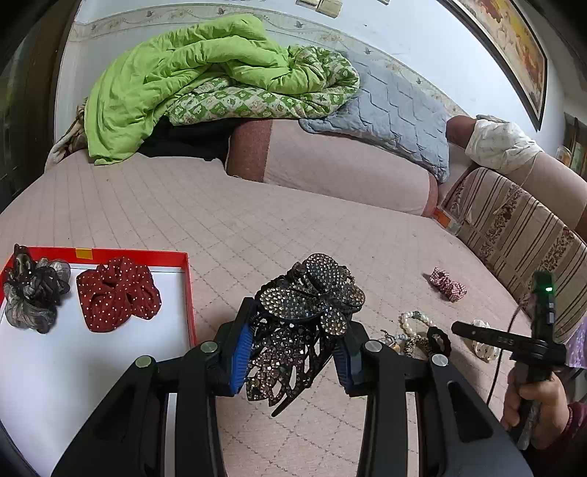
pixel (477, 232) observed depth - 0.643 metres.
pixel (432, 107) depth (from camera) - 0.681 metres.
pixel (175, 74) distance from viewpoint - 0.415 metres.
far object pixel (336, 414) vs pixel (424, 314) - Pixel (424, 314).
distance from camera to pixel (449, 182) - 0.762 metres.
